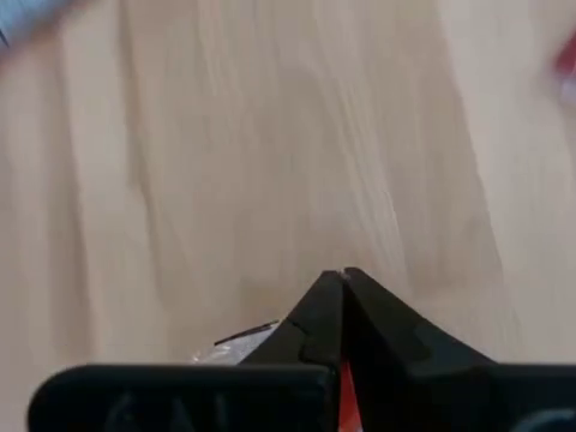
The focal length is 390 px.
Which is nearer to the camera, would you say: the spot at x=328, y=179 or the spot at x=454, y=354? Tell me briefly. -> The spot at x=454, y=354 is closer to the camera.
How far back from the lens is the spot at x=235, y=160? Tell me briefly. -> The depth is 9.0 inches.
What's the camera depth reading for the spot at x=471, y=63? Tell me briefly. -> 8.3 inches.
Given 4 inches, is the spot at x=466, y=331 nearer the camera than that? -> No
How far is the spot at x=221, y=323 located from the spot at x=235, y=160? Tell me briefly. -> ~3.7 inches
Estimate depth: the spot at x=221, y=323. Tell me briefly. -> That's 8.6 inches.
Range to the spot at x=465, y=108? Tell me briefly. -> Maybe 8.2 inches.
